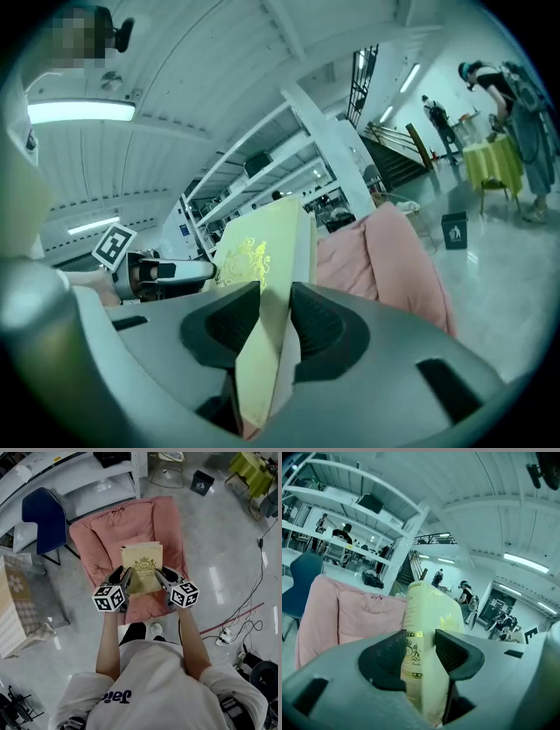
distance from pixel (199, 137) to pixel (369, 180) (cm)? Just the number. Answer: 320
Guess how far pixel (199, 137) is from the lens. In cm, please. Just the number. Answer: 174
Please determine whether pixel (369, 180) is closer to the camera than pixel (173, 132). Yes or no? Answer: No
